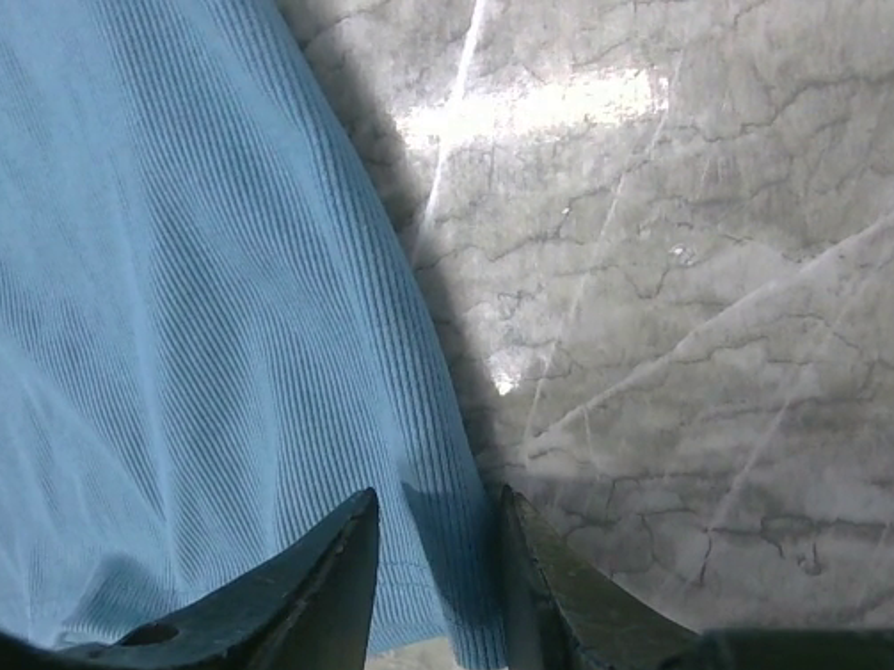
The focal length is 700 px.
Please report the left/right offset of the fabric at pixel (x=111, y=320) from the gripper. 9.1 centimetres left to line up with the fabric at pixel (x=111, y=320).
How far should I advance the hand so its fingertips are level with the fabric at pixel (x=111, y=320)? Looks like 6.0 centimetres.
